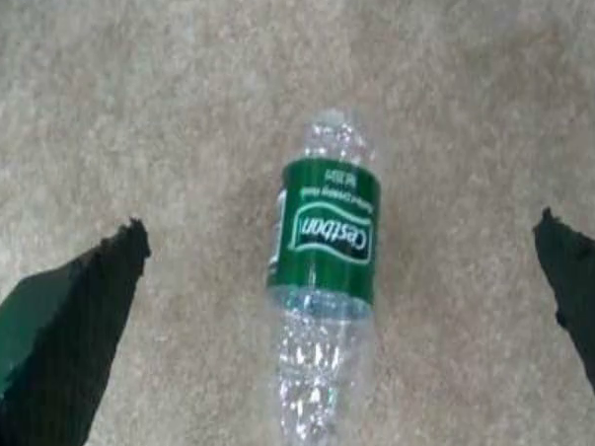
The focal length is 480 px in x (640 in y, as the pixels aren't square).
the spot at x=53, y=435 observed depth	8 cm.
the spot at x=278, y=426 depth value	25 cm.
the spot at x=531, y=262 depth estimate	32 cm.
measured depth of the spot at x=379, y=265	31 cm.
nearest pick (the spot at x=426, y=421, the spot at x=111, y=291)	The spot at x=111, y=291.
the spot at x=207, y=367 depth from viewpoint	29 cm.
